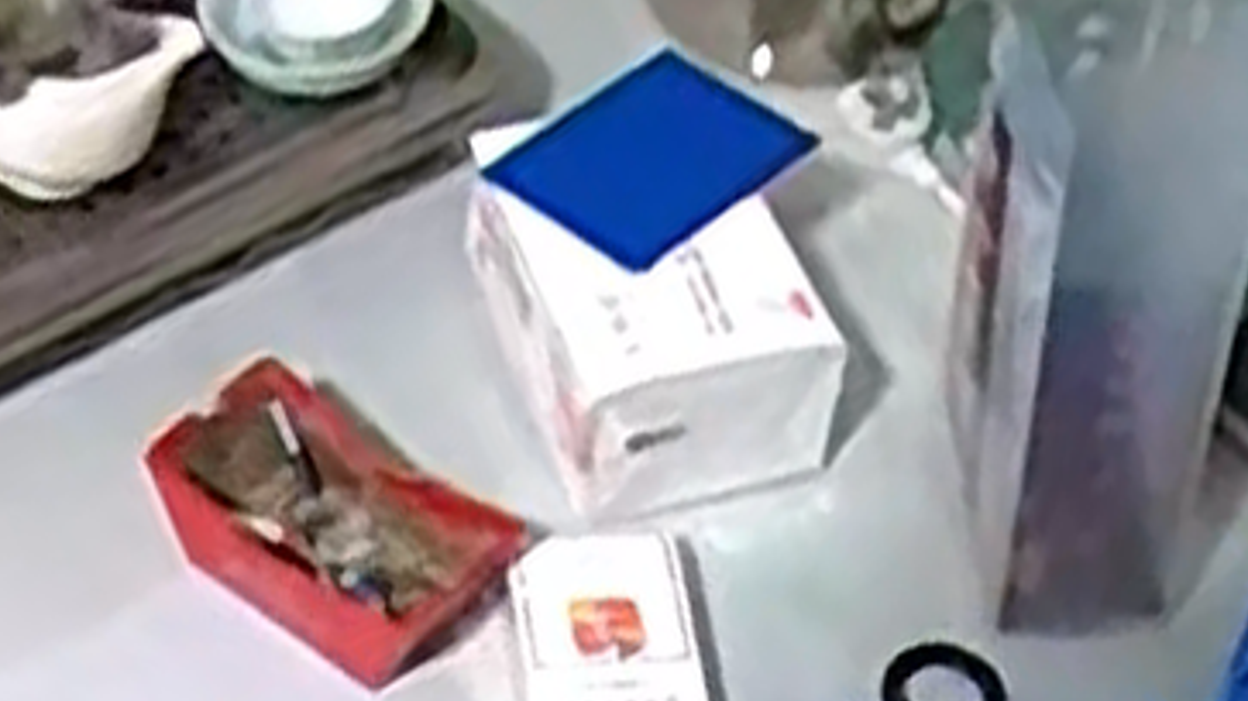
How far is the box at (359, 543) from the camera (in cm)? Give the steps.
Endpoints: (176, 418), (466, 623)
Physical size: about 11.5 cm
Apparent size = sqrt((466 - 176)^2 + (623 - 418)^2) = 355 px
Focal length: about 2570 px
Depth = focal length * physical size / apparent size = 2570 * 11.5 / 355 = 83.3 cm
